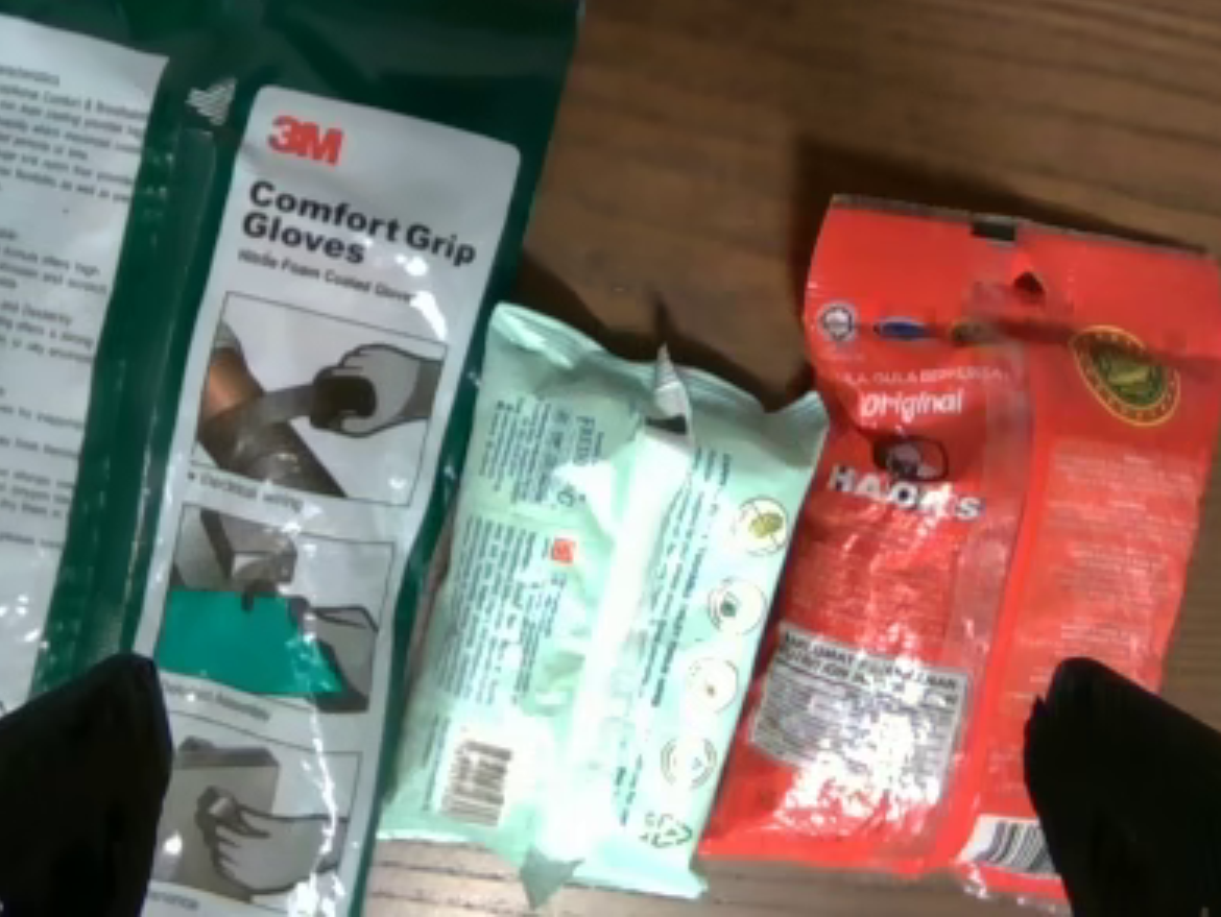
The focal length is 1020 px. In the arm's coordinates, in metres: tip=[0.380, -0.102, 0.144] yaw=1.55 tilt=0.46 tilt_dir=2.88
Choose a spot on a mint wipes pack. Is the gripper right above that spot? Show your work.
Mint wipes pack: pixel (637, 474)
Where the gripper would land: (517, 502)
Offset right in the picture ~ 0.026 m
Offset up in the picture ~ 0.008 m
Picture right, in the arm's axes = (cos(yaw), sin(yaw)) = (cos(1.55), sin(1.55)) = (0.021, 1.000)
Picture up, in the arm's axes = (-sin(yaw), cos(yaw)) = (-1.000, 0.021)
Move = offset right * picture right + offset up * picture up = 0.026 * (0.021, 1.000) + 0.008 * (-1.000, 0.021) = (-0.007, 0.026) m
Goal = tip + move = (0.380, -0.102) + (-0.007, 0.026) = (0.373, -0.076) m
Length of the move = sqrt((-0.007)**2 + 0.026**2) = 0.027 m
Lined up (within 0.02 m)? 0.027 >= 0.02, so no
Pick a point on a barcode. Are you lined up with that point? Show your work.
Barcode: pixel (477, 774)
Where the gripper would land: (517, 502)
Offset right in the picture ~ -0.008 m
Offset up in the picture ~ -0.061 m
Picture right, in the arm's axes = (cos(yaw), sin(yaw)) = (cos(1.55), sin(1.55)) = (0.021, 1.000)
Picture up, in the arm's axes = (-sin(yaw), cos(yaw)) = (-1.000, 0.021)
Move = offset right * picture right + offset up * picture up = -0.008 * (0.021, 1.000) + (-0.061) * (-1.000, 0.021) = (0.061, -0.009) m
Goal = tip + move = (0.380, -0.102) + (0.061, -0.009) = (0.441, -0.111) m
Length of the move = sqrt(0.061**2 + (-0.009)**2) = 0.062 m
Lined up (within 0.02 m)? 0.062 >= 0.02, so no
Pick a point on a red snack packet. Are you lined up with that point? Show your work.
Red snack packet: pixel (1019, 342)
Where the gripper would land: (517, 502)
Offset right in the picture ~ 0.114 m
Offset up in the picture ~ 0.037 m
Picture right, in the arm's axes = (cos(yaw), sin(yaw)) = (cos(1.55), sin(1.55)) = (0.021, 1.000)
Picture up, in the arm's axes = (-sin(yaw), cos(yaw)) = (-1.000, 0.021)
Move = offset right * picture right + offset up * picture up = 0.114 * (0.021, 1.000) + 0.037 * (-1.000, 0.021) = (-0.035, 0.115) m
Goal = tip + move = (0.380, -0.102) + (-0.035, 0.115) = (0.345, 0.013) m
Length of the move = sqrt((-0.035)**2 + 0.115**2) = 0.120 m
Lined up (within 0.02 m)? 0.120 >= 0.02, so no
